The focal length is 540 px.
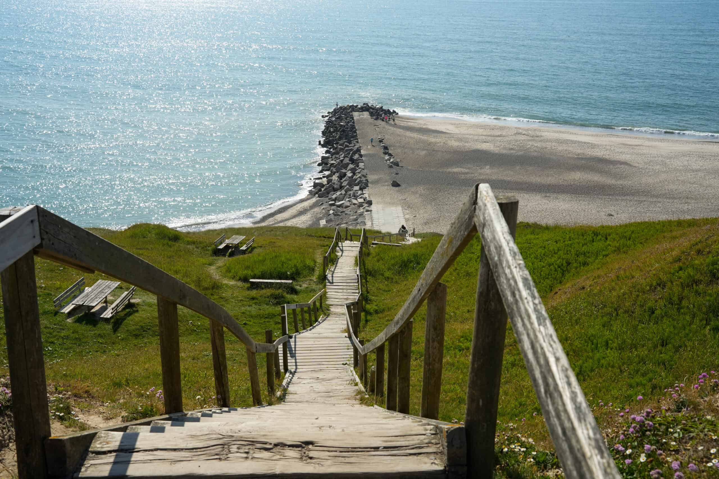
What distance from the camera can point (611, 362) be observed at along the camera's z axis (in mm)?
9719

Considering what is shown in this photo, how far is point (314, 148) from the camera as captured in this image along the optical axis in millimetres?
65188

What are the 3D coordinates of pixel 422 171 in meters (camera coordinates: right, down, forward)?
(5.80, -6.25, 50.19)

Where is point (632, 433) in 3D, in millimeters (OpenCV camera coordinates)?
(2145, 1528, 4273)

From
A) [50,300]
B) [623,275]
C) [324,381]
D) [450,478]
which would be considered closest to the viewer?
[450,478]

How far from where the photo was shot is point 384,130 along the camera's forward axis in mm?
64812

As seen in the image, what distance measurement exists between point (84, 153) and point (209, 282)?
149ft

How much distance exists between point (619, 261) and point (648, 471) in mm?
14287

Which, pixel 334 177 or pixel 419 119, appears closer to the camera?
pixel 334 177

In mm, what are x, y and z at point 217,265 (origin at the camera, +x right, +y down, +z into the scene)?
(-6351, 1141, 24266)

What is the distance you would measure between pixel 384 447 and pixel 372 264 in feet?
75.4

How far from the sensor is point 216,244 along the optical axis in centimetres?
2694

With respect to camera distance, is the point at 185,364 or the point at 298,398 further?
the point at 185,364

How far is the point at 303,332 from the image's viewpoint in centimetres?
1555

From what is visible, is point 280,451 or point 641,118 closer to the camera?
point 280,451

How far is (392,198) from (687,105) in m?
58.3

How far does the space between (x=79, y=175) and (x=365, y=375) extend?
51133 millimetres

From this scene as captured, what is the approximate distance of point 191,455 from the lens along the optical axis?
2732 millimetres

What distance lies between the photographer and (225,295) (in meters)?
20.1

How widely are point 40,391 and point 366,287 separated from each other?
20.2m

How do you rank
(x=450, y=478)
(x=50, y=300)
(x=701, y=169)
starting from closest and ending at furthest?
(x=450, y=478), (x=50, y=300), (x=701, y=169)

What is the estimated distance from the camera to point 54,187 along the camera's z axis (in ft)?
158

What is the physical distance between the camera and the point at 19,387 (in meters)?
2.48
